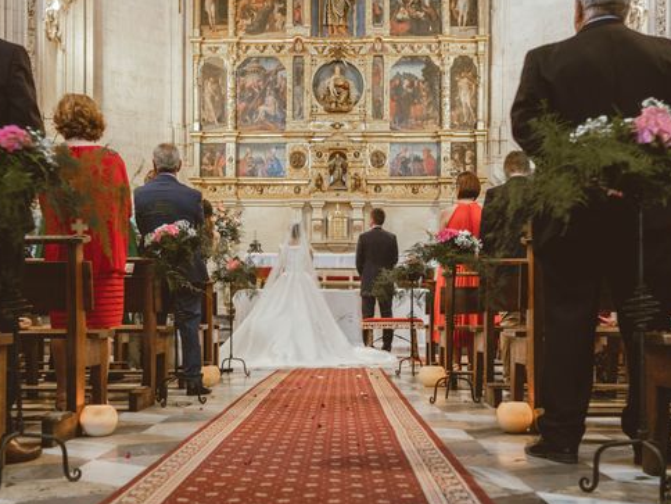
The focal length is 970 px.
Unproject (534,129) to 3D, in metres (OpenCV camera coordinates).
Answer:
(0.77, -0.47, 3.76)

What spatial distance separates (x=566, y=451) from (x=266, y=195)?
15.0 metres

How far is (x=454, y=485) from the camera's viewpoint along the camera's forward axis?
11.9 feet

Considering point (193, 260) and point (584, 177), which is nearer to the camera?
point (584, 177)

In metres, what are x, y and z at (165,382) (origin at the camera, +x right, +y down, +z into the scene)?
(-1.16, 0.89, 6.65)

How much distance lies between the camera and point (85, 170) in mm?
3877

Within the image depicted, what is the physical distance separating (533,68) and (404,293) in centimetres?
606

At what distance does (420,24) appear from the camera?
19.0 m

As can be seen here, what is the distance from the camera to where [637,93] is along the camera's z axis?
13.2 ft

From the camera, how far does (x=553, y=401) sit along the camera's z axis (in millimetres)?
4109

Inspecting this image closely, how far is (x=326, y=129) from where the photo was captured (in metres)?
18.7

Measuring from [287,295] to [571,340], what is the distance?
7.31 metres

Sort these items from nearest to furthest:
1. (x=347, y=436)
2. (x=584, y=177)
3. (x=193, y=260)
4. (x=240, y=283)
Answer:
(x=584, y=177) → (x=347, y=436) → (x=193, y=260) → (x=240, y=283)

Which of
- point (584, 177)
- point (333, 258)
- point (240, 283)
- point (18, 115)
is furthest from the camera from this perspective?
point (333, 258)

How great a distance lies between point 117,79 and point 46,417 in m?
14.6

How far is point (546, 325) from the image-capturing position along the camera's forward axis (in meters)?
4.15

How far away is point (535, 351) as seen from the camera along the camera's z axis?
17.3ft

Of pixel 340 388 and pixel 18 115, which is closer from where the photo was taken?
pixel 18 115

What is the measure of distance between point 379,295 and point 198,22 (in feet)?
38.1

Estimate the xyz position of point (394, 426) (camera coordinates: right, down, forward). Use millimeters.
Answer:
(323, 958, 5365)

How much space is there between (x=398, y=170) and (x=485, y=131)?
1.84 m

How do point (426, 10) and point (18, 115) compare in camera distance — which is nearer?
point (18, 115)

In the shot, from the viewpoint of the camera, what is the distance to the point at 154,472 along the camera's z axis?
3860 millimetres
